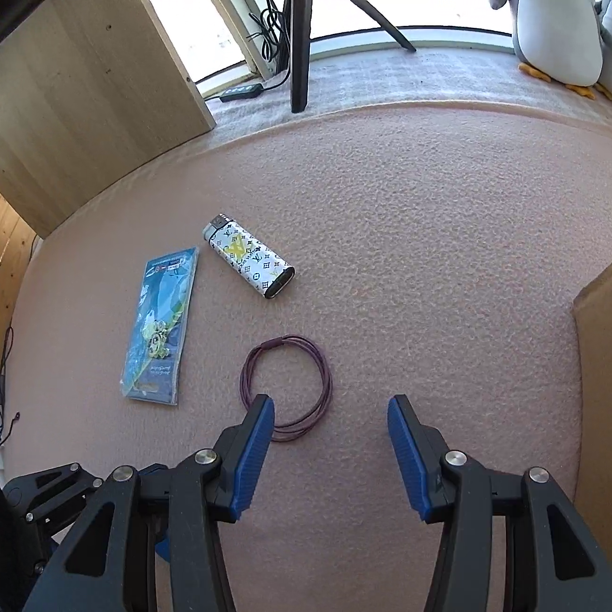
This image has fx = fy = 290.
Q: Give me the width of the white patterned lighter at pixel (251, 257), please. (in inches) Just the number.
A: 0.9
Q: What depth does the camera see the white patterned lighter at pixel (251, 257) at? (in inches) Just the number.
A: 6.4
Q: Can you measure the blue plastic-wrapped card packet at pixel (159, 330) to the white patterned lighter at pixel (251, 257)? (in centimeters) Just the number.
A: 8.1
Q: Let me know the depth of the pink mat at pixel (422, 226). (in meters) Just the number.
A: 0.150
